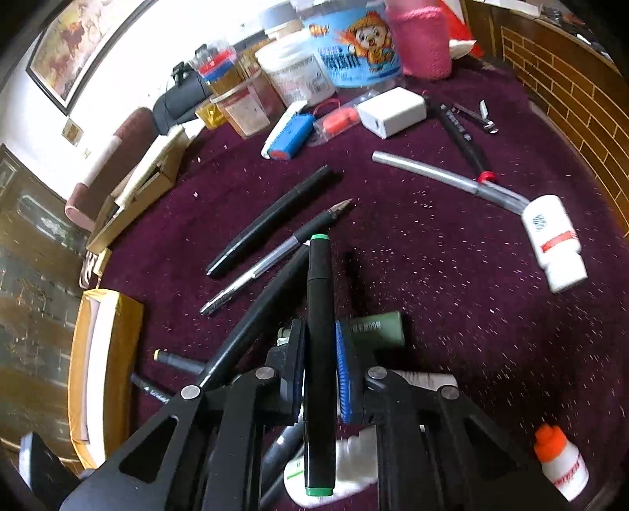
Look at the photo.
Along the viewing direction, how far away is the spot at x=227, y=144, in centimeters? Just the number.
33.4
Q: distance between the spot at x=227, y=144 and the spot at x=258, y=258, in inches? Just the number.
9.8
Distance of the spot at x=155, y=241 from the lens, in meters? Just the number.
0.302
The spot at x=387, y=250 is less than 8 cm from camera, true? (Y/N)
N
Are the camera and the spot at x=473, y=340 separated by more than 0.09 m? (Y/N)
Y
